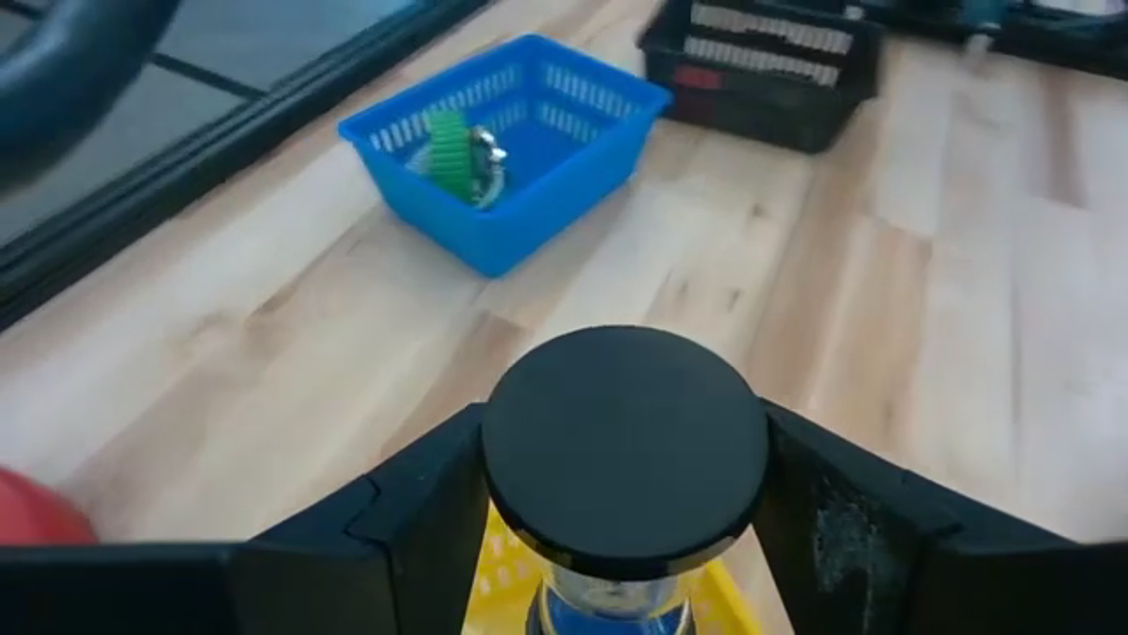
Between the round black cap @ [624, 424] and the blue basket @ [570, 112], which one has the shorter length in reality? the round black cap
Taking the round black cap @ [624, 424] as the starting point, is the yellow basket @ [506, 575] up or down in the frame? down
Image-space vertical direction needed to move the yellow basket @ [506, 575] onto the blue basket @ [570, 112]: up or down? up
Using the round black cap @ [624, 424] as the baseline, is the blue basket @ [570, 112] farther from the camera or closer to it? farther
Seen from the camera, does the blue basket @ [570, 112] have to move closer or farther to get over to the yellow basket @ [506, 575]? closer
